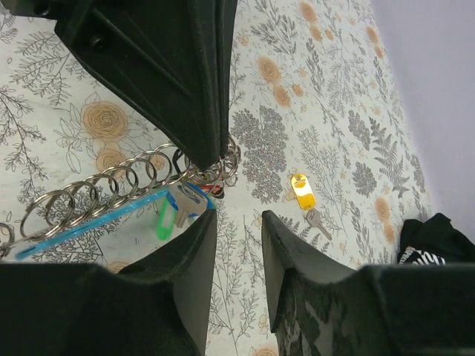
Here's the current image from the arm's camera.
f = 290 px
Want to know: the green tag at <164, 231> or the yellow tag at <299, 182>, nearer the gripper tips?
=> The green tag
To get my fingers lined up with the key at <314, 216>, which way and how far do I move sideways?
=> Right: 9.7 cm
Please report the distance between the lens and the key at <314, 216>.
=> 37.9 cm
